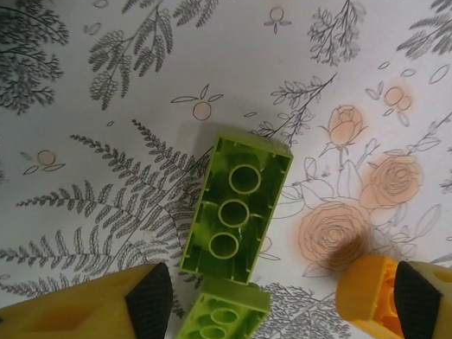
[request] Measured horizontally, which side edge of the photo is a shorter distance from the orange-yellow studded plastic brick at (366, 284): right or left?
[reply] right
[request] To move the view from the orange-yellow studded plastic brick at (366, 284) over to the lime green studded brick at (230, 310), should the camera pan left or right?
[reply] left
